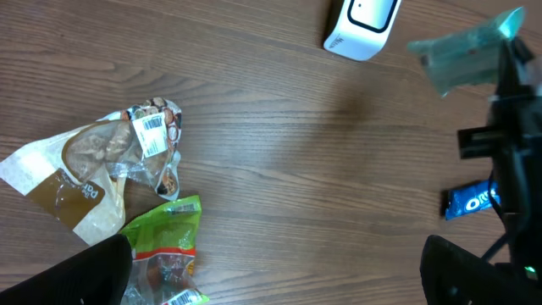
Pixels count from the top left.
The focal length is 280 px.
distance between the scanner at [360, 20] and the packet at [465, 58]: 7.0 inches
closer one (the scanner at [360, 20], the packet at [465, 58]): the packet
the surface at [429, 74] distance from the surface at [119, 155]: 15.6 inches
